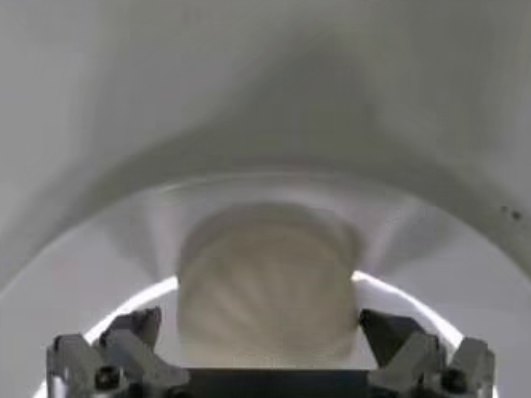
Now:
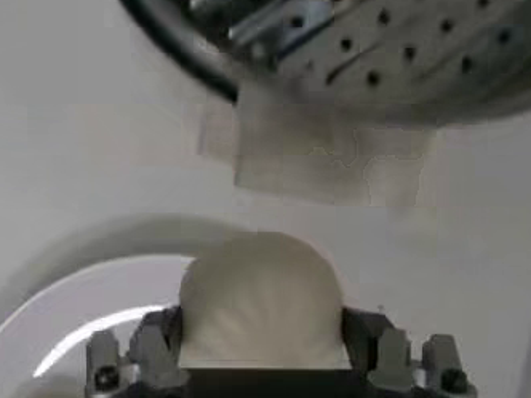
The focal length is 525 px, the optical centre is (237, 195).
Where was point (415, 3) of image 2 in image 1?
out of view
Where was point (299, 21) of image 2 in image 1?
out of view
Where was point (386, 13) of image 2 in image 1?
out of view
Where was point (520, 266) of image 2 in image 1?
out of view
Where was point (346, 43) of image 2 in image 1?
out of view
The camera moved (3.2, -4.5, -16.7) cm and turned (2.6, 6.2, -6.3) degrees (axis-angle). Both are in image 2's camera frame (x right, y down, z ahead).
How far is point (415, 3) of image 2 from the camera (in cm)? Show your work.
In image 1: out of view, so can't triangulate
Estimated depth ≈ 27.2 cm
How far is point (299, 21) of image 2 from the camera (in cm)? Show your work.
In image 1: out of view, so can't triangulate
Estimated depth ≈ 26.6 cm
